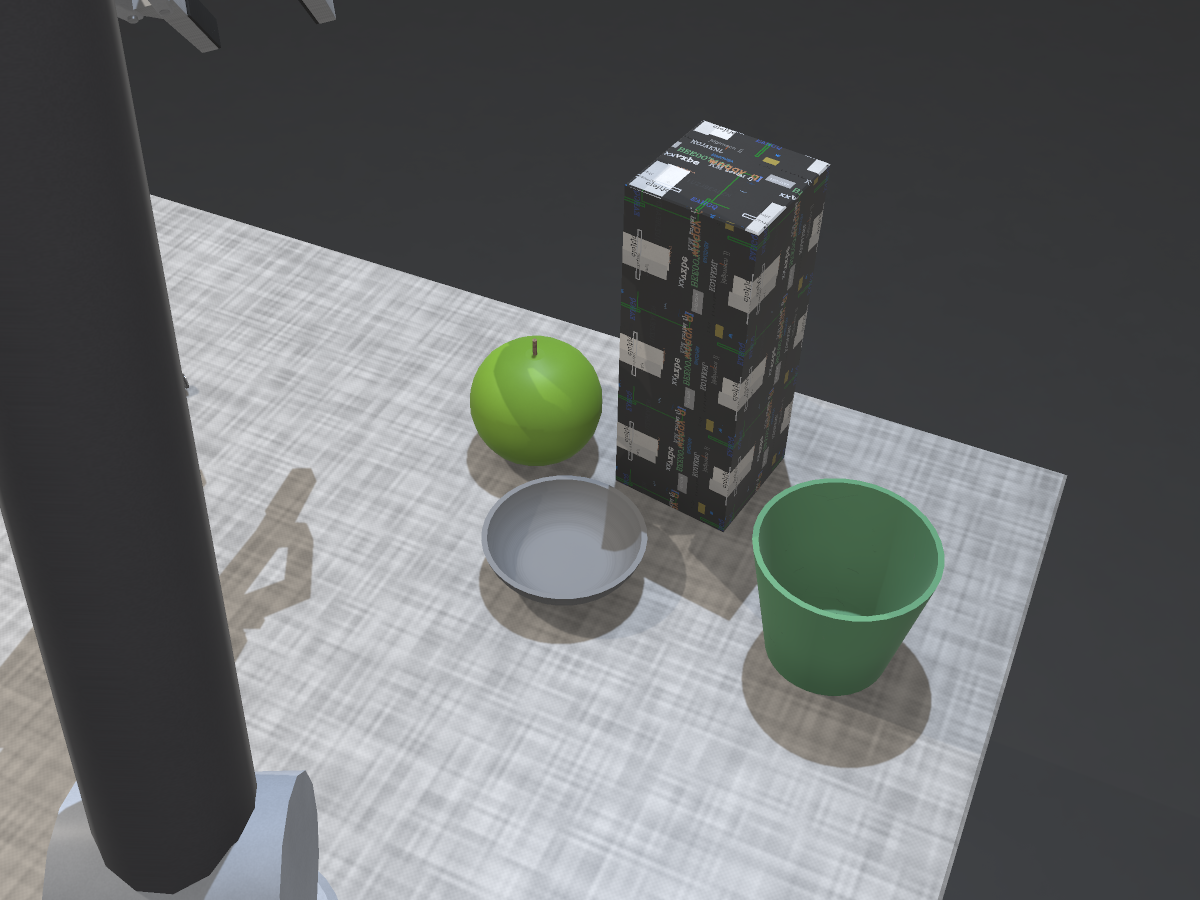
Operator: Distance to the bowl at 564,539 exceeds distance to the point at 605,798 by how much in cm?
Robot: 11.0 centimeters
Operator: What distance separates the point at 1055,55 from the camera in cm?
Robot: 256.2 centimeters
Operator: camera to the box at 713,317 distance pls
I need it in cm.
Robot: 62.9 centimeters
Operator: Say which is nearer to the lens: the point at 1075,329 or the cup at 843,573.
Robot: The cup at 843,573
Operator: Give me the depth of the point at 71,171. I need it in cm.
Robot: 31.5 centimeters
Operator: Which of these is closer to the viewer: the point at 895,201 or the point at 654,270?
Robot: The point at 654,270
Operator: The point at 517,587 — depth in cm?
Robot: 65.9 centimeters
